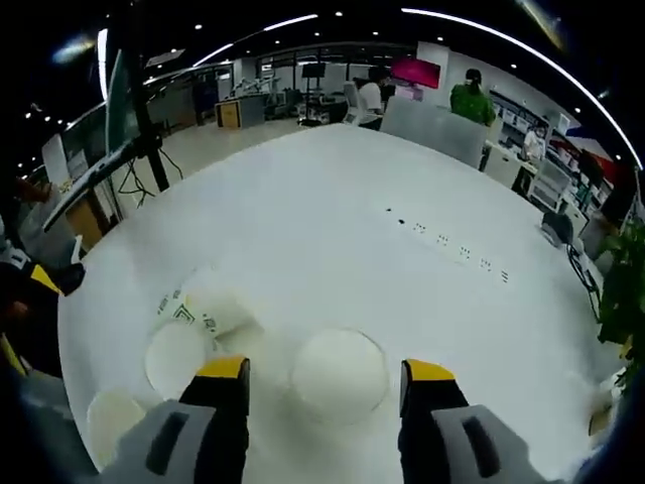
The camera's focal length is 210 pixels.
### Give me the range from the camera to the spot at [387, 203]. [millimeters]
366 mm

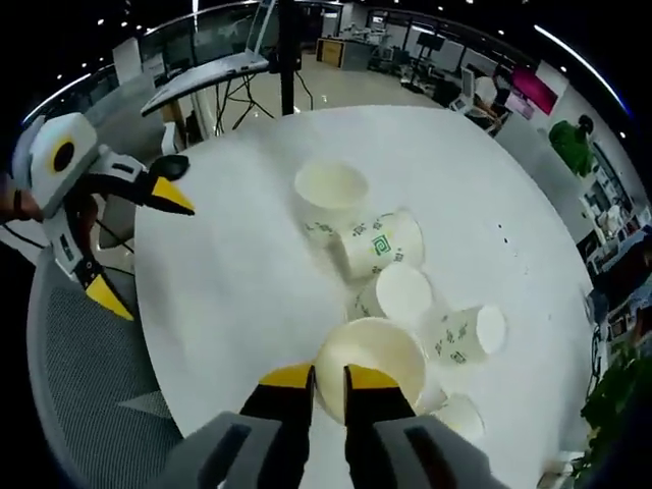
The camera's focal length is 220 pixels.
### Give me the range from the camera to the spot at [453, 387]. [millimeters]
197 mm

